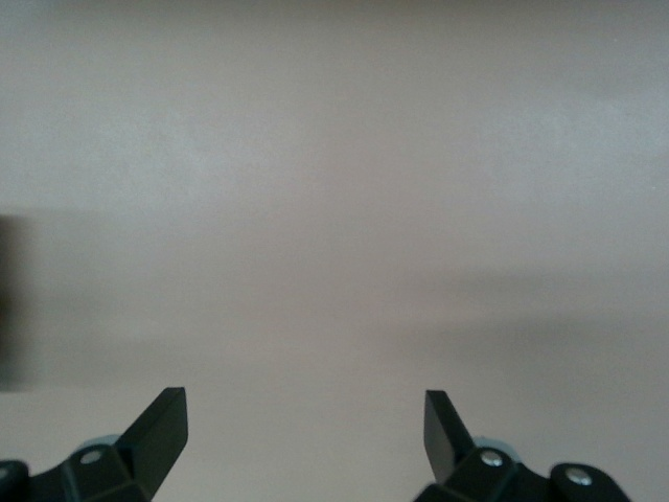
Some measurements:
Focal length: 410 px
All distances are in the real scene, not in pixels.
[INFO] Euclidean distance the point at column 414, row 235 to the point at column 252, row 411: 33.5 centimetres.
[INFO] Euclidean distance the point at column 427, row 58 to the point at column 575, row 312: 39.0 centimetres.
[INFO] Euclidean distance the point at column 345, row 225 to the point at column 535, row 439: 40.7 centimetres.
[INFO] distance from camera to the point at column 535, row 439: 57.0 centimetres.
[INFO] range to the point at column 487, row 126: 51.7 centimetres.
